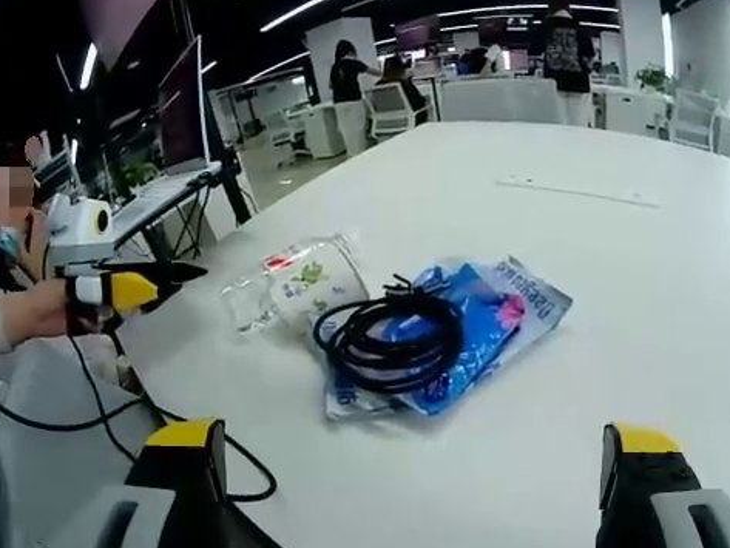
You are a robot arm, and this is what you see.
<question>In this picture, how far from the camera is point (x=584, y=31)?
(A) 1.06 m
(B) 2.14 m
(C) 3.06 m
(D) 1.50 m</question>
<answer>(D)</answer>
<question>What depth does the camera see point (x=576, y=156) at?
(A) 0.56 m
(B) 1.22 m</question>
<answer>(A)</answer>
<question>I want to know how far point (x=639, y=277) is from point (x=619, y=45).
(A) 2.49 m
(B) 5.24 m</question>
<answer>(B)</answer>
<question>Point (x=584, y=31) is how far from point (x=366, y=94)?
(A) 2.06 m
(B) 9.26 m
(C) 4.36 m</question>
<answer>(A)</answer>
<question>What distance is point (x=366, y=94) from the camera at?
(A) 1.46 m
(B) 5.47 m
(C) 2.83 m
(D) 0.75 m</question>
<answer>(C)</answer>
